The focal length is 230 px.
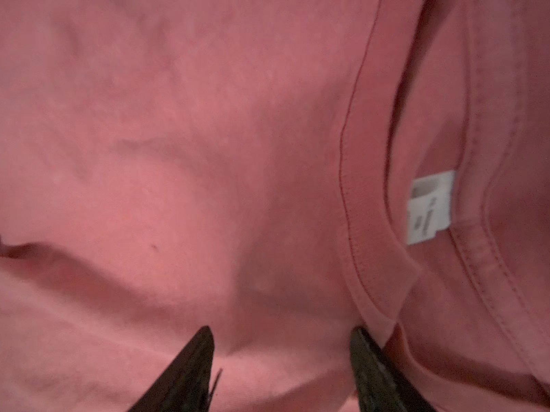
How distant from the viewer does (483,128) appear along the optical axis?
0.074 m

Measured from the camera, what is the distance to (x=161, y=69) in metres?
0.100

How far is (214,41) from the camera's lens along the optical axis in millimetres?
94

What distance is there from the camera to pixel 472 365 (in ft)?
0.290

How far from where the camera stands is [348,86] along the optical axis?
86 mm

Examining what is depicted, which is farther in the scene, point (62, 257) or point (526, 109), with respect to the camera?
point (62, 257)

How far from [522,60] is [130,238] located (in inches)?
6.61

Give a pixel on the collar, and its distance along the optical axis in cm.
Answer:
(369, 213), 9.4 cm

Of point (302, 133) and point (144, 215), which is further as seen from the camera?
point (144, 215)

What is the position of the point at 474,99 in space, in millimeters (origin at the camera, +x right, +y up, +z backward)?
(66, 33, -74)

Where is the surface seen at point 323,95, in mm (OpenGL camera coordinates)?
(19, 39, -88)

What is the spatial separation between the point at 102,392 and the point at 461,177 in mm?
204

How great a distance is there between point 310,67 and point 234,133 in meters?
0.038

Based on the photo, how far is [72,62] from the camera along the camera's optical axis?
10.9 centimetres

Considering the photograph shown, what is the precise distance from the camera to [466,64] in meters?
0.075

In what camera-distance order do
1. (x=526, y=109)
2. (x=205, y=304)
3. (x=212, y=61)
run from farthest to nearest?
(x=205, y=304)
(x=212, y=61)
(x=526, y=109)

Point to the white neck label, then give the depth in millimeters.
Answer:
[430,207], 87 millimeters

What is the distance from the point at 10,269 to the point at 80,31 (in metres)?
0.123

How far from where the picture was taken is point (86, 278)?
0.126m
